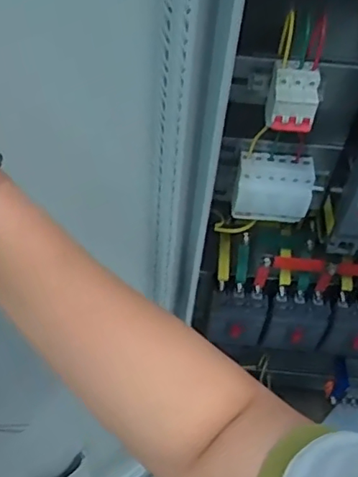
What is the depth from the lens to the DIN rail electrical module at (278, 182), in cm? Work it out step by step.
Edge pixels: (233, 187), (314, 187)
Real size parallel to the image plane ≈ 12.4 cm
Size in the image = 314 − 233 = 81 px
Focal length ≈ 550 px
Depth = focal length × real size ÷ size in the image = 550 × 12.4 ÷ 81 = 84.2 cm
